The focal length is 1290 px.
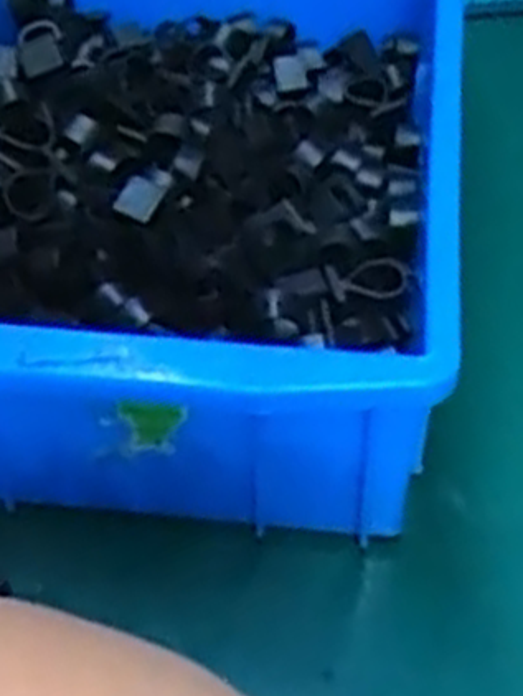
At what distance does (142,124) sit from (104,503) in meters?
0.096

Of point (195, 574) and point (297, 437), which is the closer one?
point (297, 437)

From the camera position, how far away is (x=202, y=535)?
0.294 m

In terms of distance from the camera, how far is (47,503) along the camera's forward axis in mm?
294

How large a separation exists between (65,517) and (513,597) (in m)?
0.103

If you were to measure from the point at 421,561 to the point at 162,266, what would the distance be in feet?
0.288

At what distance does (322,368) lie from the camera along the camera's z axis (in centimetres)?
24.0

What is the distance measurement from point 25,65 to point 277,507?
0.134m

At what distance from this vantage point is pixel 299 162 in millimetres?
332

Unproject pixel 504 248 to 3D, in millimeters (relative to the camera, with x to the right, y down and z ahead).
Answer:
(65, -27, 348)

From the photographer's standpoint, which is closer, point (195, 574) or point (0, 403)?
point (0, 403)

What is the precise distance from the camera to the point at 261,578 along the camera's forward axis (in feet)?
0.942

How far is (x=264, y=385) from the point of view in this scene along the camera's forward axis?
238 mm

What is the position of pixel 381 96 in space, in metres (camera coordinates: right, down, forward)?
(0.033, -0.069, 0.354)

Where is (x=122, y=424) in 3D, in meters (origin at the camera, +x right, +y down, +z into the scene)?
(-0.029, 0.016, 0.266)

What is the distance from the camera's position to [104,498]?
29.2 cm

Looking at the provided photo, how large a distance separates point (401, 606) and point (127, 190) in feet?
0.372

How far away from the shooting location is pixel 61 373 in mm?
243

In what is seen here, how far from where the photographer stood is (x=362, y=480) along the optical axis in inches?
10.68

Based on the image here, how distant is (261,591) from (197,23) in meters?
0.192
